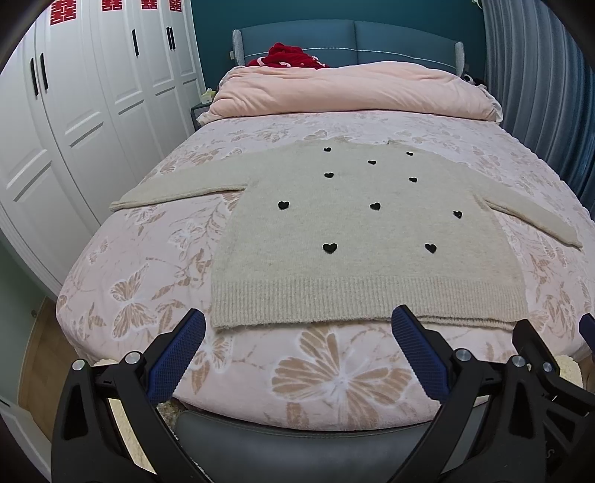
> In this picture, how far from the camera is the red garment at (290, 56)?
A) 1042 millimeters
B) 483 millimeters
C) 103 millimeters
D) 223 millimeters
A
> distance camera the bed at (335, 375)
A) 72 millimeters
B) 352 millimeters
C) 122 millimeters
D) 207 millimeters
D
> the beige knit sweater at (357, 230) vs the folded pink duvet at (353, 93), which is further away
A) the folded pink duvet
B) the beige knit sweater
A
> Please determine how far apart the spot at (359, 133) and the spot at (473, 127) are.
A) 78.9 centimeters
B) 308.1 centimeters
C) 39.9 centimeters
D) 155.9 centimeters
A
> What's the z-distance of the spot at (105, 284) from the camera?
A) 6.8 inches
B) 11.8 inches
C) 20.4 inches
B
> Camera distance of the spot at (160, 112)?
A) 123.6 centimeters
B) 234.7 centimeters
A
